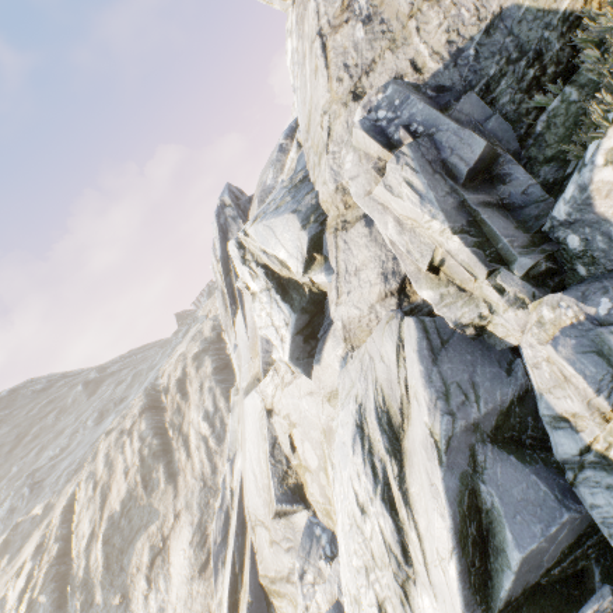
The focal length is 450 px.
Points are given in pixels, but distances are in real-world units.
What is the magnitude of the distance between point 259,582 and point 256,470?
154 inches

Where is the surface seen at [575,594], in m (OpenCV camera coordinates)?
(3.22, 3.38, 5.34)

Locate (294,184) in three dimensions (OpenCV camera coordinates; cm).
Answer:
(-29, -363, 1293)

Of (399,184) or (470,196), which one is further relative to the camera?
(399,184)

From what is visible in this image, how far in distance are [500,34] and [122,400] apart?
6210cm

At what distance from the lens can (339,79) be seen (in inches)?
378

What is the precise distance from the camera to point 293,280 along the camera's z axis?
1245 cm

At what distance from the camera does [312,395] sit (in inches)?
491

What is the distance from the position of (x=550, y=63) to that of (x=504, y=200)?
2.03 m

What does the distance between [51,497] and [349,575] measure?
4714cm

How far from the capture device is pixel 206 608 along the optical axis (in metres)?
20.0

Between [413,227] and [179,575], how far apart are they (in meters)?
22.6

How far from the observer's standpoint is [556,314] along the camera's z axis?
4895 millimetres

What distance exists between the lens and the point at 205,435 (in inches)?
1115

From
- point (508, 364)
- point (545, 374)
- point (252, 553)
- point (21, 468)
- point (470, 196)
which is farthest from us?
point (21, 468)

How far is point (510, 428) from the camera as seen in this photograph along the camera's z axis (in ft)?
19.5

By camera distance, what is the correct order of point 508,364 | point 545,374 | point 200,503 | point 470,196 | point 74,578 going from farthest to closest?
point 74,578 > point 200,503 > point 508,364 > point 470,196 > point 545,374

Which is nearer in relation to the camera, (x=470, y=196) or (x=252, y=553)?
(x=470, y=196)

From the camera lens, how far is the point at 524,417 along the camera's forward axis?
598cm

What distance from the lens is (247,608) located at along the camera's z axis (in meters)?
16.8

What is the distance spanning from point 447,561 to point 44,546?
41432mm

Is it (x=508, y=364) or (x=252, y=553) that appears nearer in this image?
(x=508, y=364)

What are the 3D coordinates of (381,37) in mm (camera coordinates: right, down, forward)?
(1504, -5391, 8297)
